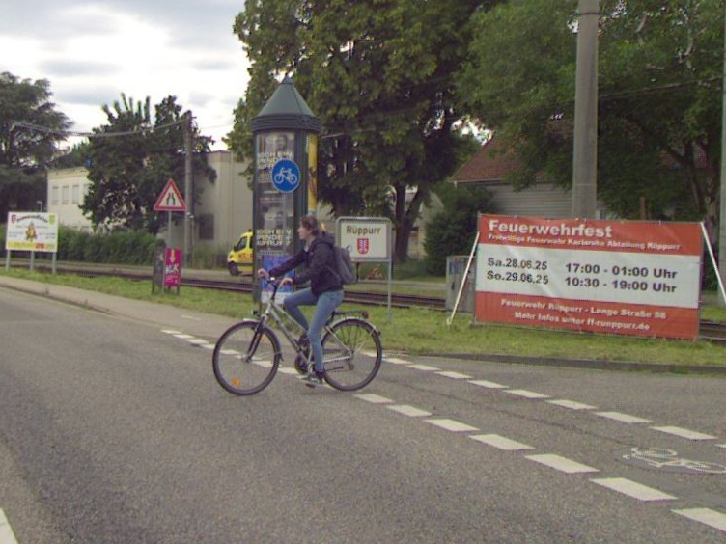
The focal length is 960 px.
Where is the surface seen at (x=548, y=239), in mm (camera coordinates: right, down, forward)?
(2969, -525, 16525)

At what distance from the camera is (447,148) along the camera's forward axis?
57.1m

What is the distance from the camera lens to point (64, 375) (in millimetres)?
9982

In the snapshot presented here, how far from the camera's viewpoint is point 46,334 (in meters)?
14.2

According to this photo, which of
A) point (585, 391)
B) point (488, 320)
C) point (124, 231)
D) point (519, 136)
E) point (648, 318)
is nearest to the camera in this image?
point (585, 391)

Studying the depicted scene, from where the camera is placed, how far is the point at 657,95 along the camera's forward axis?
3589cm

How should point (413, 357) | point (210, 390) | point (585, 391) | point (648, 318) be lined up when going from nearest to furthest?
point (210, 390), point (585, 391), point (413, 357), point (648, 318)

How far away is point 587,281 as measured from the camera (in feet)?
53.7

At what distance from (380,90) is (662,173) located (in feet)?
56.9

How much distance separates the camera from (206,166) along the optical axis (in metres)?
67.3

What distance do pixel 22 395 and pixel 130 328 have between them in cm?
676

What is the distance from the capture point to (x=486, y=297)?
55.2 ft

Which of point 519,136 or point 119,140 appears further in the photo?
point 119,140

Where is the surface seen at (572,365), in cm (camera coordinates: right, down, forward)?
(257, 112, 1281)

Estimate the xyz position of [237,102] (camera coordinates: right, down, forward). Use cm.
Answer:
(-738, -959, 5568)

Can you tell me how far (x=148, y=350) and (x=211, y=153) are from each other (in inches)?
2239

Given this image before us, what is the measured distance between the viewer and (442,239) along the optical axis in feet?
150

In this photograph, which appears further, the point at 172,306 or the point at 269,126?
the point at 269,126

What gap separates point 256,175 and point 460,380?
13121 mm

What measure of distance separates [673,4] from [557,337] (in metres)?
27.6

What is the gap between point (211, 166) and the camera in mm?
67959

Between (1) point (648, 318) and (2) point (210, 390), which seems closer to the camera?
(2) point (210, 390)

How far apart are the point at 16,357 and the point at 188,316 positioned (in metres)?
6.32
